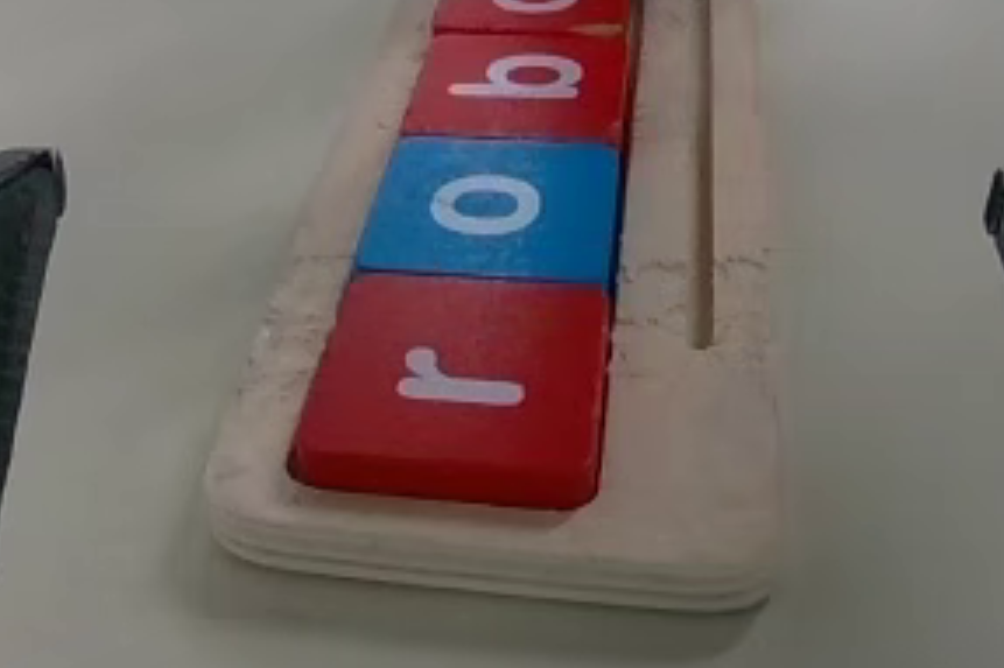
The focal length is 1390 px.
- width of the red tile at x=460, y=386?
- ~1.2 in
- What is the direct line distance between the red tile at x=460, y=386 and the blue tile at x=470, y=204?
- ~1.3 in
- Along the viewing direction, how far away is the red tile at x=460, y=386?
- ~5.6 in
